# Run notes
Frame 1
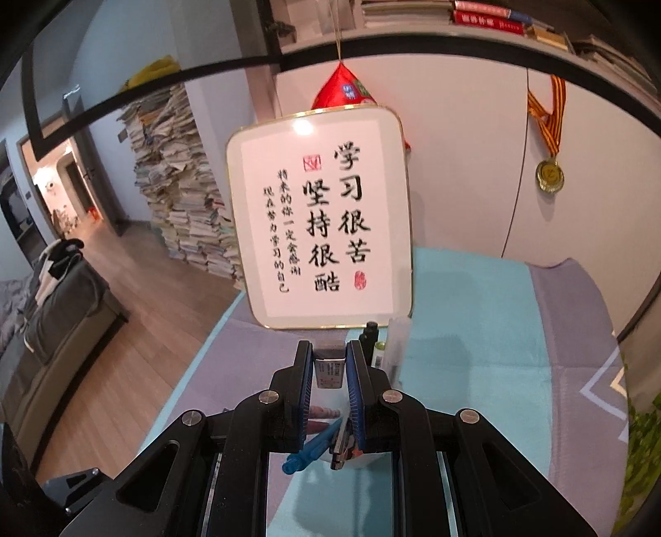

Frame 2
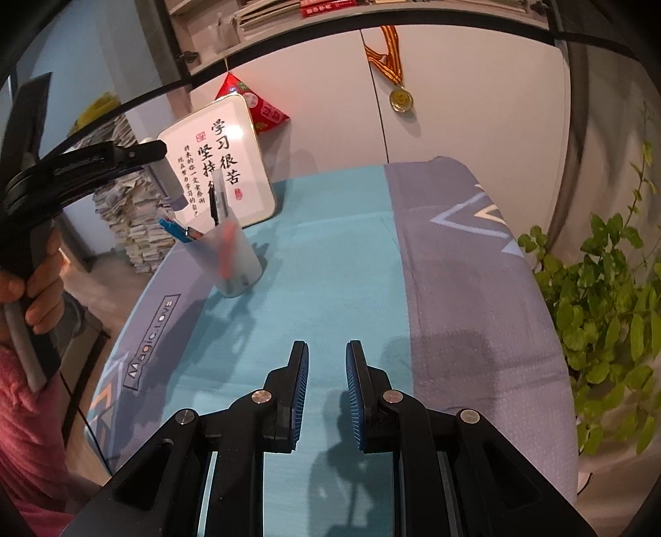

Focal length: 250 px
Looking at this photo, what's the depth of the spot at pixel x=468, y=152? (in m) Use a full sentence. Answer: The distance between the lens and the spot at pixel x=468, y=152 is 0.519 m.
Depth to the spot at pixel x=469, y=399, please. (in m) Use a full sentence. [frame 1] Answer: The range from the camera to the spot at pixel x=469, y=399 is 0.205 m.
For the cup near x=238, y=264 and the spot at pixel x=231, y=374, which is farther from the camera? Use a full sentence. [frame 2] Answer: Between the spot at pixel x=231, y=374 and the cup near x=238, y=264, the one that lies farther from the camera is the cup near x=238, y=264.
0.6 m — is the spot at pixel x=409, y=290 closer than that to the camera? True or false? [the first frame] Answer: true
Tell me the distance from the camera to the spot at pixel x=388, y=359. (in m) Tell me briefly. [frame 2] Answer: The depth of the spot at pixel x=388, y=359 is 0.204 m.
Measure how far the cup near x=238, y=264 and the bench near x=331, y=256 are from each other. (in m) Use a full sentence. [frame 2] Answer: The distance separating the cup near x=238, y=264 and the bench near x=331, y=256 is roughly 0.112 m.
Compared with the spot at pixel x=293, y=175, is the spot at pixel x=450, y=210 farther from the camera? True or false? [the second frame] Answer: false
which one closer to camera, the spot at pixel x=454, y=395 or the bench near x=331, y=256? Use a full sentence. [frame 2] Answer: Comparing the spot at pixel x=454, y=395 with the bench near x=331, y=256, the nearer to the camera is the spot at pixel x=454, y=395.
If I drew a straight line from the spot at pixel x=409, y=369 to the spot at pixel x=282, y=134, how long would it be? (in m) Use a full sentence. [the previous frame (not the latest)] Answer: Between the spot at pixel x=409, y=369 and the spot at pixel x=282, y=134, the distance is 0.277 m.
